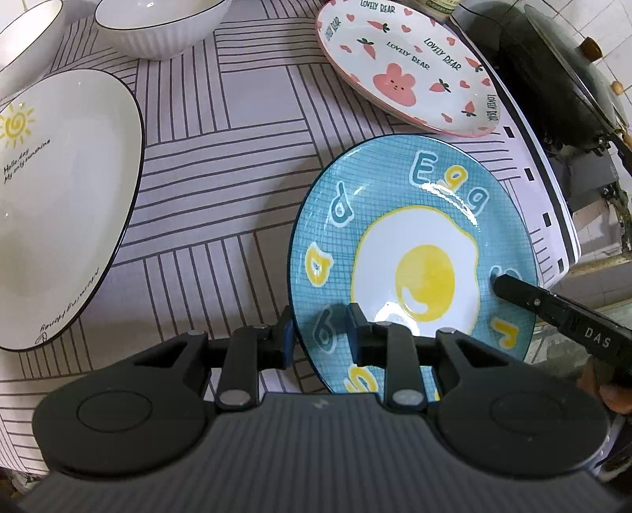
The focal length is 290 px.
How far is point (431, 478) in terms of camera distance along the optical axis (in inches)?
1.48

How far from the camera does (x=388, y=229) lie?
0.19m

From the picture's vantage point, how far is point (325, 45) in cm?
19.9

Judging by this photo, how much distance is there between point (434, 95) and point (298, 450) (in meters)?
0.31

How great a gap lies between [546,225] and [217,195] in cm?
33.3

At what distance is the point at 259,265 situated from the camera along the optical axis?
180 mm

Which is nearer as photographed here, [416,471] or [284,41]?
[416,471]

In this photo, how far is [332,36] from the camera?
8.67 inches

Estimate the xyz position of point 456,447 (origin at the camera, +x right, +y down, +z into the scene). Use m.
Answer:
(0.026, 0.039, 0.043)

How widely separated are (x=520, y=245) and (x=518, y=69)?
13.21 inches

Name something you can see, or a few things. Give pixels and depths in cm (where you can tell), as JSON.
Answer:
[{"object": "white sun plate", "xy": [59, 205]}, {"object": "white bowl", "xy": [158, 27], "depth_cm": 13.3}, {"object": "pink bear plate", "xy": [406, 67], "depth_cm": 25.5}, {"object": "blue egg plate", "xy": [414, 252], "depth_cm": 19.8}, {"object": "striped cloth", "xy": [237, 166], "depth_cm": 19.2}]

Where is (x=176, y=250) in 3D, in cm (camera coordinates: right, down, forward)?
(-9.0, 0.0, 16.9)

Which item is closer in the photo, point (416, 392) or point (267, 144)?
point (416, 392)

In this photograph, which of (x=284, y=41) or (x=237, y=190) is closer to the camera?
(x=237, y=190)

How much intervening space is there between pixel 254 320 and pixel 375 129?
177 mm

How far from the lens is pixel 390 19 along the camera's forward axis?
24.9 centimetres

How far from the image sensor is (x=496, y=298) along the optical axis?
0.674 feet

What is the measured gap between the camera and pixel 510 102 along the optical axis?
0.30 meters
